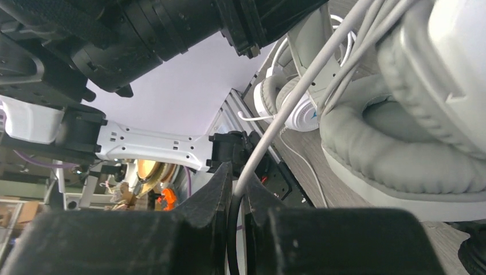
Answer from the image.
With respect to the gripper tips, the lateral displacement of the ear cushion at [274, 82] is 2.7 in to the right.
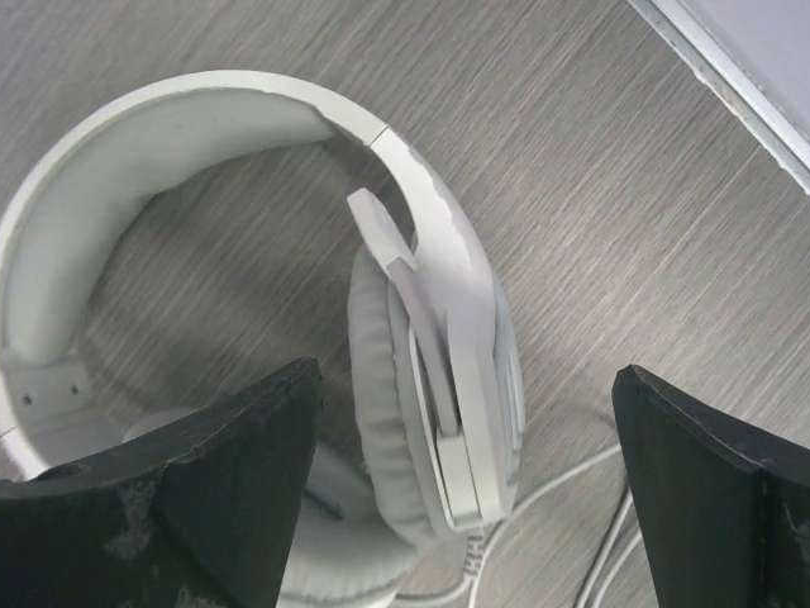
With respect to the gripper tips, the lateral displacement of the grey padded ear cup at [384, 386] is 1.0 in to the left.
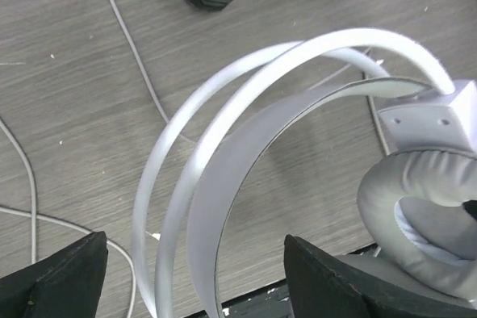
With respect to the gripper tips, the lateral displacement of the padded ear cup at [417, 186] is 4.4 in to the right.
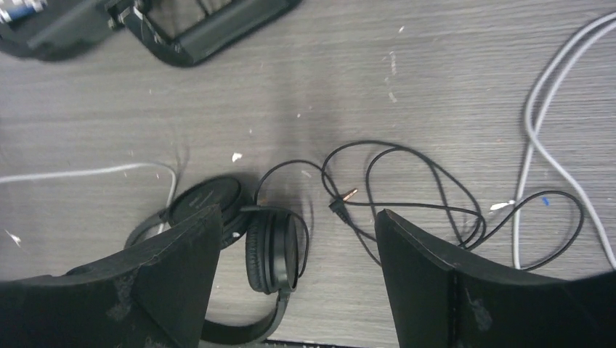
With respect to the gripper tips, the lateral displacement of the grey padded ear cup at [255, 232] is 1.3 in to the left.
